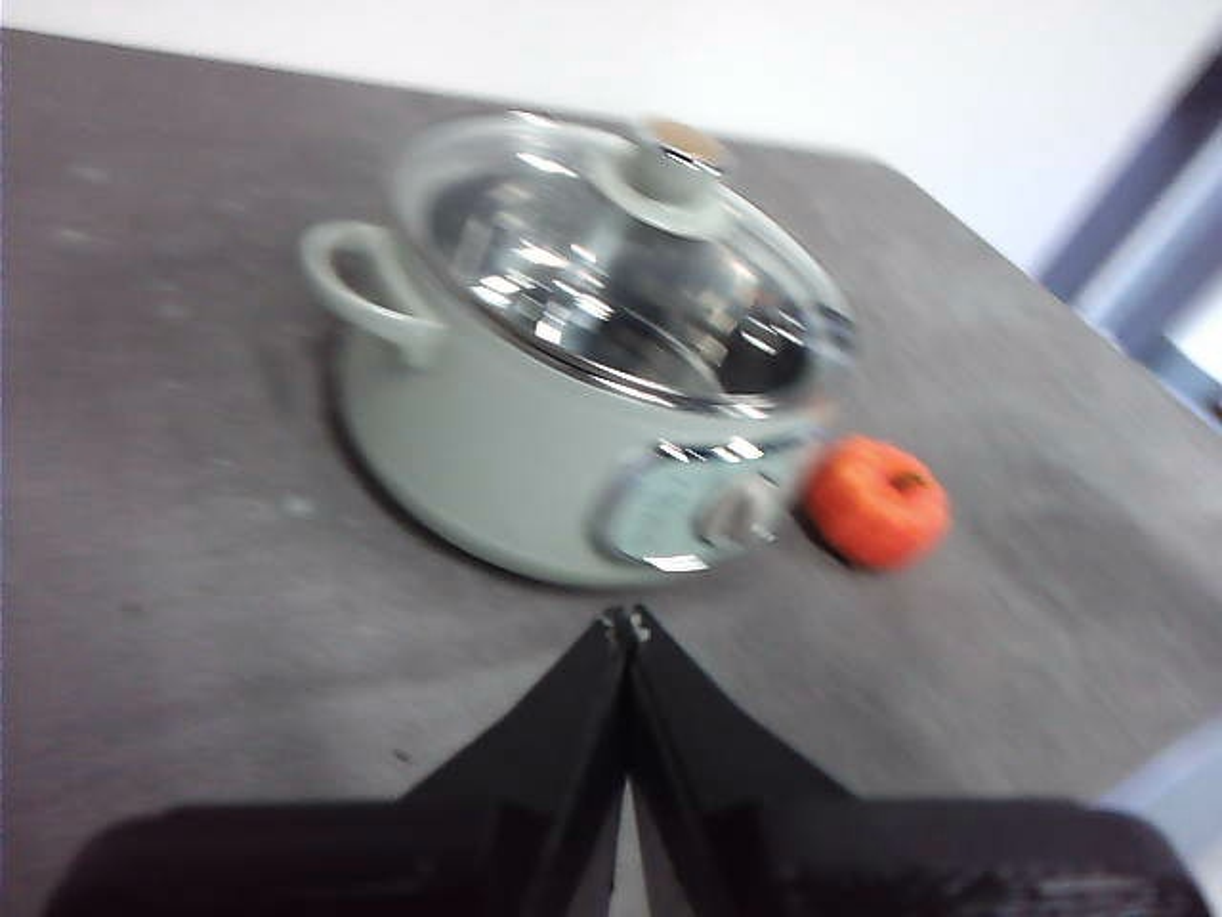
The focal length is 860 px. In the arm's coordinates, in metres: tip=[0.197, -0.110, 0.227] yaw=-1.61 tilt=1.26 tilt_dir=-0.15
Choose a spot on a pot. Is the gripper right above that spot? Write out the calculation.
Pot: pixel (497, 459)
Going straight down, the gripper lands: below the picture
Offset right in the picture: about -0.009 m
Offset up in the picture: about 0.194 m
Picture right, in the arm's axes = (cos(yaw), sin(yaw)) = (cos(-1.61), sin(-1.61)) = (-0.039, -0.999)
Picture up, in the arm's axes = (-sin(yaw), cos(yaw)) = (0.999, -0.039)
Move = offset right * picture right + offset up * picture up = -0.009 * (-0.039, -0.999) + 0.194 * (0.999, -0.039) = (0.194, 0.001) m
Goal = tip + move = (0.197, -0.110) + (0.194, 0.001) = (0.391, -0.109) m
Length of the move = sqrt(0.194^2 + 0.001^2) = 0.194 m
Lined up (within 0.02 m)? 0.194 >= 0.02, so no
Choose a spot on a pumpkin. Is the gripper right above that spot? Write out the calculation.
Pumpkin: pixel (877, 503)
Going straight down, the gripper lands: below the picture
Offset right in the picture: about 0.216 m
Offset up in the picture: about 0.288 m
Picture right, in the arm's axes = (cos(yaw), sin(yaw)) = (cos(-1.61), sin(-1.61)) = (-0.039, -0.999)
Picture up, in the arm's axes = (-sin(yaw), cos(yaw)) = (0.999, -0.039)
Move = offset right * picture right + offset up * picture up = 0.216 * (-0.039, -0.999) + 0.288 * (0.999, -0.039) = (0.279, -0.227) m
Goal = tip + move = (0.197, -0.110) + (0.279, -0.227) = (0.476, -0.337) m
Length of the move = sqrt(0.279^2 + (-0.227)^2) = 0.360 m
Lined up (within 0.02 m)? 0.360 >= 0.02, so no
